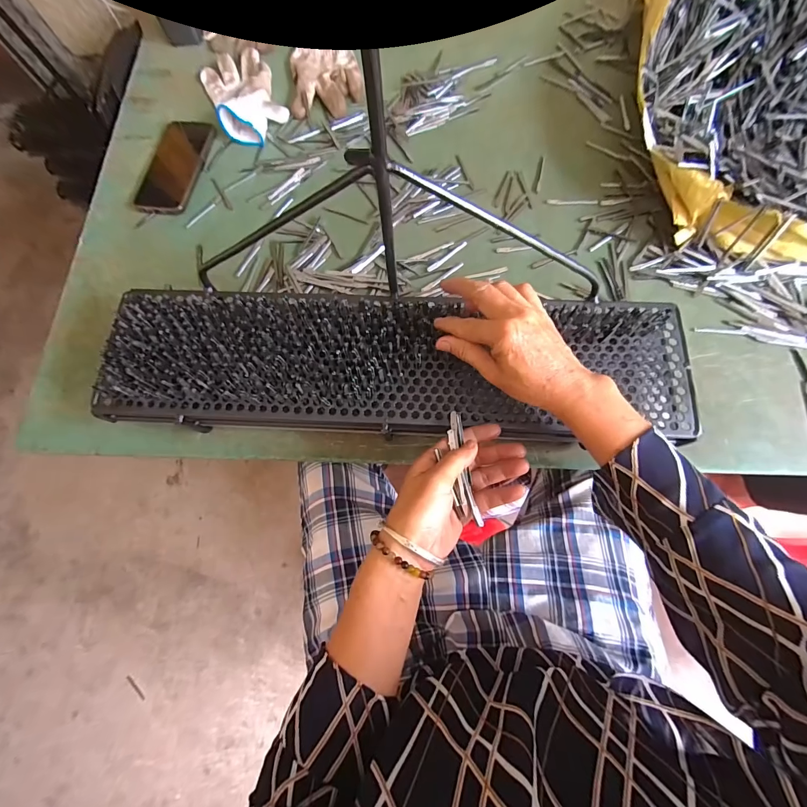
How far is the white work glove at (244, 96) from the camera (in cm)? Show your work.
Edges: (221, 53), (263, 146)
True size across the line of sight ≈ 15.5 cm
Apparent size = √((263 − 221)² + (146 − 53)²) = 102 px
Focal length ≈ 370 px
Distance from the camera = focal length × true size ÷ apparent size = 370 × 15.5 ÷ 102 = 56.2 cm
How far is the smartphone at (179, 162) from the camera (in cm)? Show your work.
Edges: (195, 122), (155, 213)
True size across the line of sight ≈ 14.7 cm
Apparent size = √((195 − 155)² + (213 − 122)²) = 99 px
Distance from the camera = focal length × true size ÷ apparent size = 370 × 14.7 ÷ 99 = 54.9 cm
